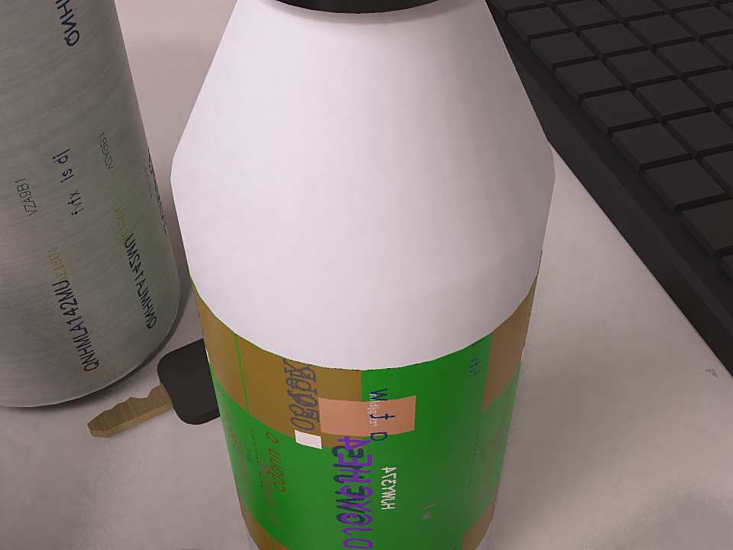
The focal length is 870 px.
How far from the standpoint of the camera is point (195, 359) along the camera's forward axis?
0.221 metres

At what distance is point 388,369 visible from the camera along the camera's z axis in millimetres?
115

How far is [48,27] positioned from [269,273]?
0.079m

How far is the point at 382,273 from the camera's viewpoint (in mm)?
104

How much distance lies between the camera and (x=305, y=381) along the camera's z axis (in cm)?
11.9

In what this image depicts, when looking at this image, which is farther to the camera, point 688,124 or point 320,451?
point 688,124

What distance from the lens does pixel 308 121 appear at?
0.325 ft

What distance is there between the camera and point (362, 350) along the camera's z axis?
0.112 m

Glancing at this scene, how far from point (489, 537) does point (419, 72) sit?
0.124 m

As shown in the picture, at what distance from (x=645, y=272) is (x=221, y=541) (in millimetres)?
137

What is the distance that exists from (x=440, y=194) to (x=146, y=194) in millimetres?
116

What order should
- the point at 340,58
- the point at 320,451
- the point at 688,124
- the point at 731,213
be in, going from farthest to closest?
the point at 688,124
the point at 731,213
the point at 320,451
the point at 340,58

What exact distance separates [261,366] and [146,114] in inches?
8.04

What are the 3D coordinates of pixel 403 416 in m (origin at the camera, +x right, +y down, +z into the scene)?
(0.005, 0.020, 0.123)

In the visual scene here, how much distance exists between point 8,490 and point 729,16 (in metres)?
0.282

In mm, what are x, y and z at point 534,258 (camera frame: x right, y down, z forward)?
(23, -2, 120)

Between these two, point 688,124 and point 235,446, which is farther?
point 688,124

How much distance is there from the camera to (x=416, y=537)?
5.91 inches

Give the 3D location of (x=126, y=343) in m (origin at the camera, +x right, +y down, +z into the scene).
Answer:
(-0.058, 0.017, 0.212)

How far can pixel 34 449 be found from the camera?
0.680 feet

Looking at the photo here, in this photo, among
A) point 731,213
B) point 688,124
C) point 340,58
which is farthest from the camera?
point 688,124

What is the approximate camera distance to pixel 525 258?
116 mm

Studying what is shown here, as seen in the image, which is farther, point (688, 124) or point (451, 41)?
point (688, 124)
